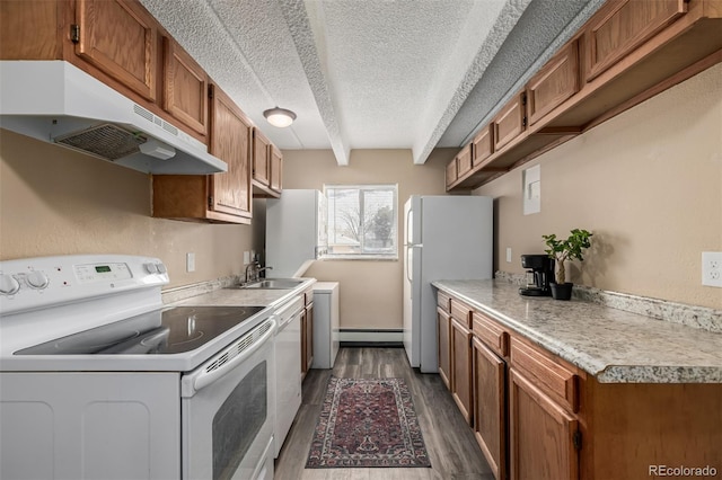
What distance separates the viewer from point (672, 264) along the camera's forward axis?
142 cm

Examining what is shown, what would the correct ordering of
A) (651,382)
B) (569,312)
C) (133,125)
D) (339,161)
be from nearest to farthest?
(651,382), (133,125), (569,312), (339,161)

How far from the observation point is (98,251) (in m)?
1.51

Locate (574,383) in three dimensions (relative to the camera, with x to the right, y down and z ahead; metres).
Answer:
(0.65, 0.44, 1.06)

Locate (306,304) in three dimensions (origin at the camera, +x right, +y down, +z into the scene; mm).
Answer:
(-491, 582, 3098)

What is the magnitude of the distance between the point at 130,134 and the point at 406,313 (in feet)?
10.2

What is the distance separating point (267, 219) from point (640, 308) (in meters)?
3.00

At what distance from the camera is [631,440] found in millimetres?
1002

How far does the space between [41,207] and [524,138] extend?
2.39 meters

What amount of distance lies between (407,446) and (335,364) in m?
1.59

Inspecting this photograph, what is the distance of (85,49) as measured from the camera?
3.52ft

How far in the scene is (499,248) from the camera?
335 centimetres

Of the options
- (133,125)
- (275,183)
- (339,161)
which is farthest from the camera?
(339,161)

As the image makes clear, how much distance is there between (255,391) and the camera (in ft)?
5.05

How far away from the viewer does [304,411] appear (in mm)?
2596

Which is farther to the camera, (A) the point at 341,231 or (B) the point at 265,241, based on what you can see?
(A) the point at 341,231

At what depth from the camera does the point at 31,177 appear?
1.21 m

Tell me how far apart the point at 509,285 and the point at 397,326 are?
1.83m

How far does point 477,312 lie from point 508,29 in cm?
148

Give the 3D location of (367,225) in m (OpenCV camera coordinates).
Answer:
(0.08, -0.18, 4.50)

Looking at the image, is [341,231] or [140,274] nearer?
[140,274]

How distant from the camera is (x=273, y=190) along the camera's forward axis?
3.21 metres

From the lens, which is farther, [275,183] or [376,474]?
[275,183]
